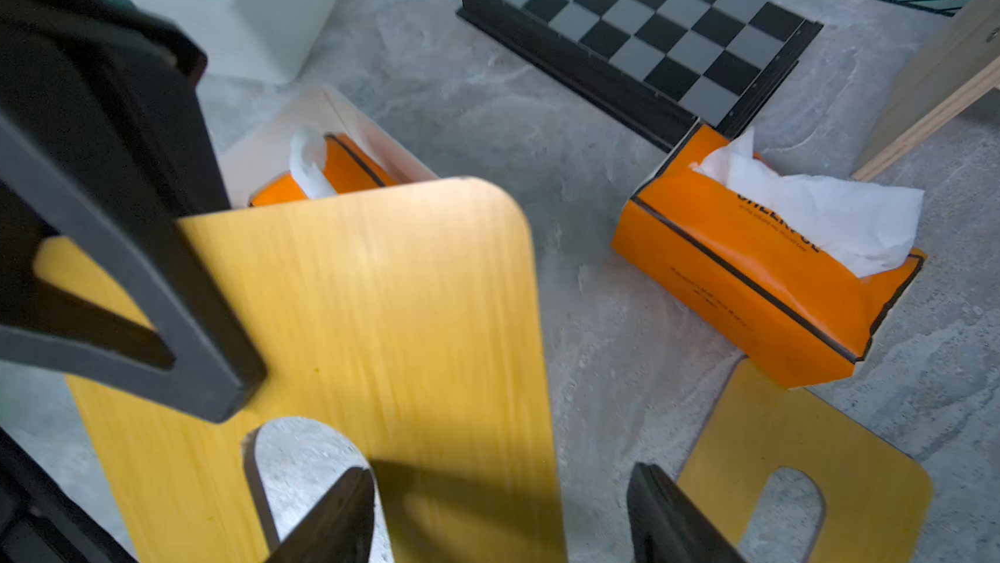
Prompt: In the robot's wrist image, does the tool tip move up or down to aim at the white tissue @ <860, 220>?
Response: Per the wrist feed, pointing the jaws at the white tissue @ <860, 220> needs a move up.

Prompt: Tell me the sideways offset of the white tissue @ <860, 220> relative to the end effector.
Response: Measured left/right from the fingertips, the white tissue @ <860, 220> sits 19.7 cm right.

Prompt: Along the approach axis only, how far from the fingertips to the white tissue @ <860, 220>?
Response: Along where the gripper points, the separation between its tips and the white tissue @ <860, 220> is 14.0 cm.

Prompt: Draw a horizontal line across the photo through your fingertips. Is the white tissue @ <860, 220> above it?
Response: Yes.

